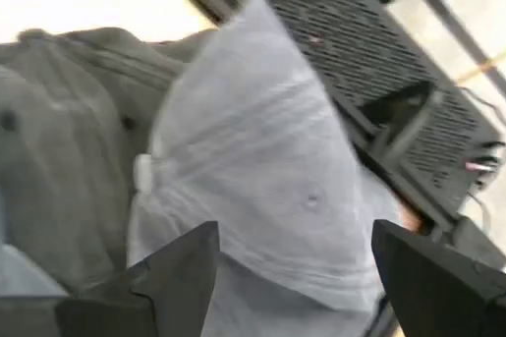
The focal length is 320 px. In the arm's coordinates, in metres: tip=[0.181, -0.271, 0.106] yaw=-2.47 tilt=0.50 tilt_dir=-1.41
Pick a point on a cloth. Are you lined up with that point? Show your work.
Cloth: pixel (249, 165)
Spot straight below the gripper: (269, 225)
Error right in the picture ≈ -0.010 m
Error up in the picture ≈ 0.026 m
Picture right, in the arm's axes = (cos(yaw), sin(yaw)) = (cos(-2.47), sin(-2.47)) = (-0.783, -0.622)
Picture up, in the arm's axes = (-sin(yaw), cos(yaw)) = (0.622, -0.783)
Move = error right × picture right + error up × picture up = -0.010 × (-0.783, -0.622) + 0.026 × (0.622, -0.783) = (0.024, -0.014) m
Goal = tip + move = (0.181, -0.271) + (0.024, -0.014) = (0.205, -0.285) m
Distance to move = √(0.024² + (-0.014)²) = 0.028 m
Lined up (within 0.02 m)? 0.028 ≥ 0.02, so no
